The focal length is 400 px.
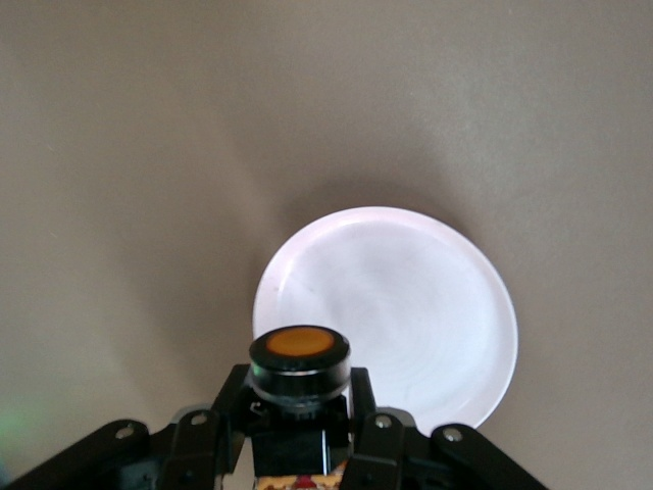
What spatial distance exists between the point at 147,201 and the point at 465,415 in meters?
0.29

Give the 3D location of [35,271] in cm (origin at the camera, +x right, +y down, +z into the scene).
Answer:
(-27.5, 2.3, 36.6)

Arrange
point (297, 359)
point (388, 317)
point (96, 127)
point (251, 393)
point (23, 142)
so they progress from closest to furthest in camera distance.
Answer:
1. point (297, 359)
2. point (251, 393)
3. point (388, 317)
4. point (96, 127)
5. point (23, 142)

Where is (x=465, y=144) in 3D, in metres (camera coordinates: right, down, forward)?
(0.088, -0.066, 0.254)

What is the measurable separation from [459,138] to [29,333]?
0.43m

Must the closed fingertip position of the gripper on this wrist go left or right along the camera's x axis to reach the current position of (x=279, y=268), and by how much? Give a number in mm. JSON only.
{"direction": "left", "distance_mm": 26}

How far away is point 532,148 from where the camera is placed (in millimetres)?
245

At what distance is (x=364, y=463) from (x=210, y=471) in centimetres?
3.5

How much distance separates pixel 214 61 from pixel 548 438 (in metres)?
0.36

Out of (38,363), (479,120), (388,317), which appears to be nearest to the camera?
(479,120)

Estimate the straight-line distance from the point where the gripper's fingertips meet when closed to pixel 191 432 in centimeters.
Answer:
6.0

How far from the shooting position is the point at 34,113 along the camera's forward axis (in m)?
0.33

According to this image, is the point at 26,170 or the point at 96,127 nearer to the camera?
the point at 96,127

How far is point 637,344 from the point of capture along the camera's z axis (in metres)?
0.25

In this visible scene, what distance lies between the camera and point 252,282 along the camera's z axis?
311 millimetres

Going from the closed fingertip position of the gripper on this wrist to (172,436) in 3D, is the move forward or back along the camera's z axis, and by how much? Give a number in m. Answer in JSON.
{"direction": "back", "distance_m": 0.052}

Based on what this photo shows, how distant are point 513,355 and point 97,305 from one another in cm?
34.6

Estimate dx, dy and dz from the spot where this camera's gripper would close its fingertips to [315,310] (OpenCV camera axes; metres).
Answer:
(0.001, -0.011, 0.134)

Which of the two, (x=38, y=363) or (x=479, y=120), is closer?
(x=479, y=120)

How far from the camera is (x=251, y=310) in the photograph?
0.32m

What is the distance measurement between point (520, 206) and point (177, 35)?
0.893 feet

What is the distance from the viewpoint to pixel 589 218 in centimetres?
24.4

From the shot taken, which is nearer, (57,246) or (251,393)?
(251,393)

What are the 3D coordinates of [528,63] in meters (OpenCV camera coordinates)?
(0.121, -0.111, 0.237)

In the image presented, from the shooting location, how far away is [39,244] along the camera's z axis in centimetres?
35.9

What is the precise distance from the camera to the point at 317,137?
0.910 ft

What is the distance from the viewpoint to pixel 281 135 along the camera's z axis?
28.4cm
